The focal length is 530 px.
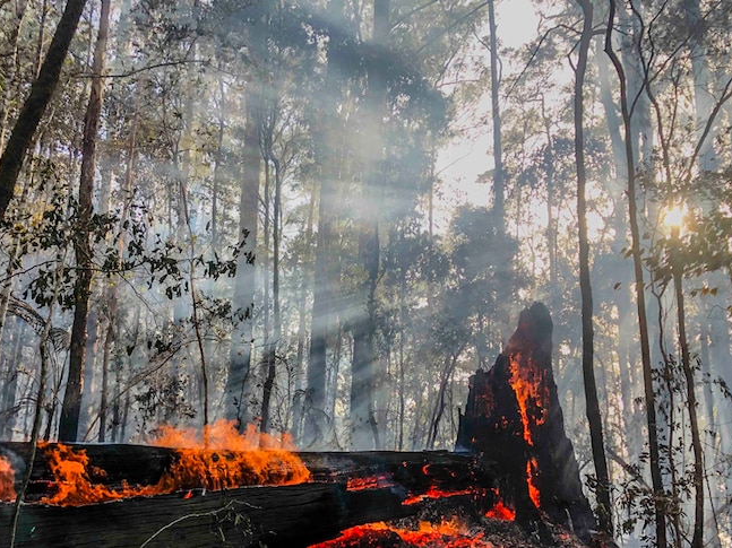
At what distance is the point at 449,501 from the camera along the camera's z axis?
6.33 metres

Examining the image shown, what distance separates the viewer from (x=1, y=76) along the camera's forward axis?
570 centimetres

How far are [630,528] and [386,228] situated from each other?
1889 cm

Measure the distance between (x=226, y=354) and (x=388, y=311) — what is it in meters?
9.19

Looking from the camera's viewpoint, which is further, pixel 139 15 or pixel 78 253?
pixel 139 15

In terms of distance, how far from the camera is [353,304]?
2200cm

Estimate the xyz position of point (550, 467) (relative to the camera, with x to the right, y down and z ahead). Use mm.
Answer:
(2398, 2524, 7111)

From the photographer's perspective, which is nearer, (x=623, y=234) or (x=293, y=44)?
(x=293, y=44)

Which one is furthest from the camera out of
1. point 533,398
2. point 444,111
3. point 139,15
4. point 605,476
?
point 444,111

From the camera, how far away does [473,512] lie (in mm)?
6515

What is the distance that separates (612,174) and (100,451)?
28276 mm

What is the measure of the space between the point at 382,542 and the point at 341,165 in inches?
762

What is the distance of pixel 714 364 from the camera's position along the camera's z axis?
25.7 meters

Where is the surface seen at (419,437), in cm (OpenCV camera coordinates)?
(256, 799, 2623)

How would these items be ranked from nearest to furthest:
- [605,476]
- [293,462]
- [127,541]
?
[127,541]
[293,462]
[605,476]

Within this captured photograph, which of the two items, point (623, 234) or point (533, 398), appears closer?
point (533, 398)

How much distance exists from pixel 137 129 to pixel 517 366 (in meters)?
8.55

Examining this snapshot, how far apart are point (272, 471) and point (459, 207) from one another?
22020 mm

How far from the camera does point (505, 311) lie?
74.7 ft

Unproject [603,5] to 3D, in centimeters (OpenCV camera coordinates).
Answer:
(1040, -1183, 2404)

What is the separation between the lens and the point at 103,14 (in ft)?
26.6

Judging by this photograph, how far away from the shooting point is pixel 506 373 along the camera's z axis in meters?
7.48

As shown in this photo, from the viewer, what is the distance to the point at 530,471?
7.00 metres
